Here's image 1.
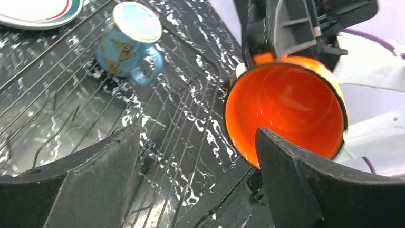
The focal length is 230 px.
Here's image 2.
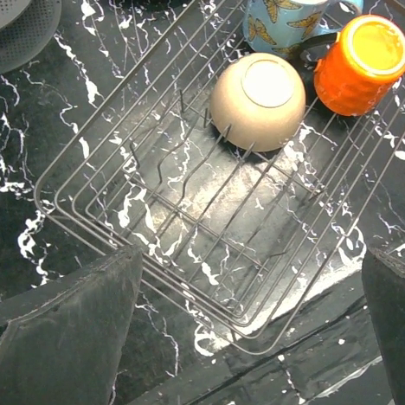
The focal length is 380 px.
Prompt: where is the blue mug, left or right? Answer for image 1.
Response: left

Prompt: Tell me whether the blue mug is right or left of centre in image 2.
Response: right

